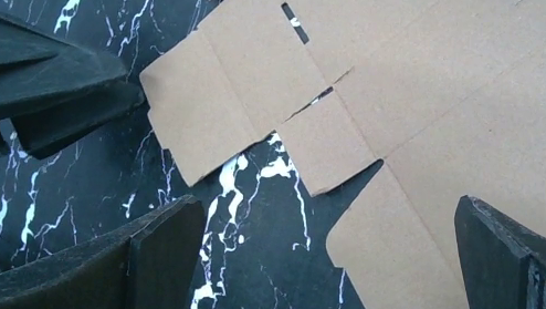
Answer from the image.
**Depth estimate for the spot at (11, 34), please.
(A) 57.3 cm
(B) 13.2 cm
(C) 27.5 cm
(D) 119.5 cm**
(C) 27.5 cm

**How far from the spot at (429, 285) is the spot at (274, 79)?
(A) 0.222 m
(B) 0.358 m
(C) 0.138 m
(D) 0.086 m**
(C) 0.138 m

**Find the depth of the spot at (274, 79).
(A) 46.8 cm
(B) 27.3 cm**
(B) 27.3 cm

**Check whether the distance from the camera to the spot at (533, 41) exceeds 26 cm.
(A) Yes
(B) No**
(B) No

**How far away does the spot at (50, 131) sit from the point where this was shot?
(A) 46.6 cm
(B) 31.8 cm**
(B) 31.8 cm

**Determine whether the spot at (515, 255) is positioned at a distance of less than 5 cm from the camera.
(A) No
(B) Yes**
(A) No

